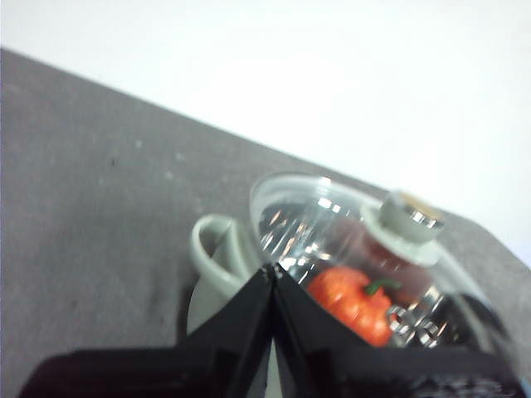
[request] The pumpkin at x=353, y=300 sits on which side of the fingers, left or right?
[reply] Right.
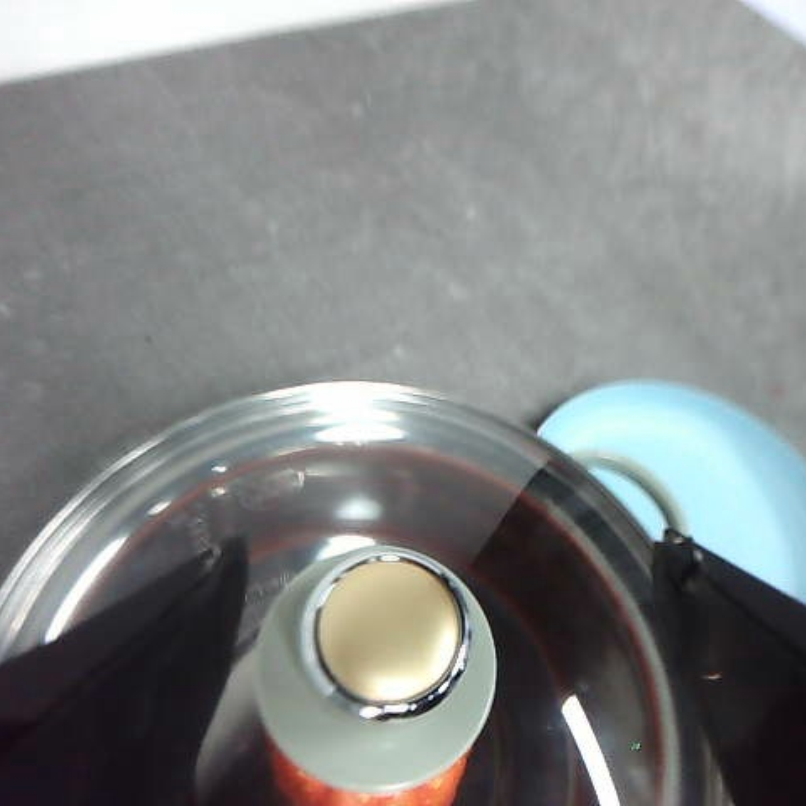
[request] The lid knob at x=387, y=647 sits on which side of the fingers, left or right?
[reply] Left.
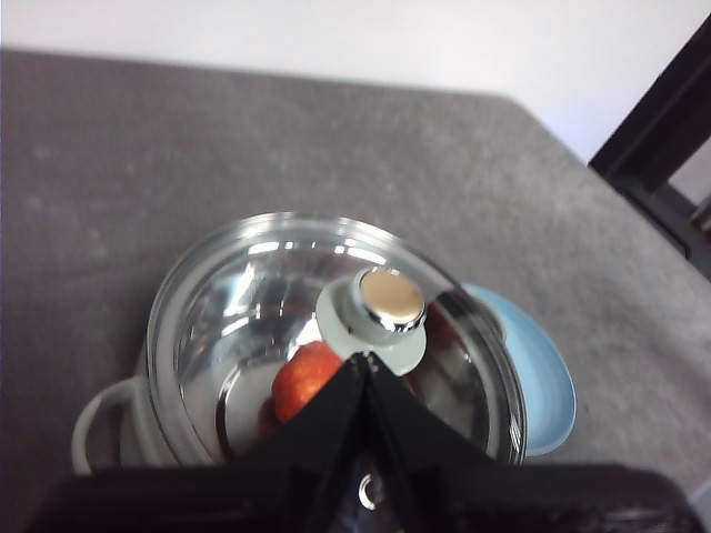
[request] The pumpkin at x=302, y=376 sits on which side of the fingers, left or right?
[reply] Left.
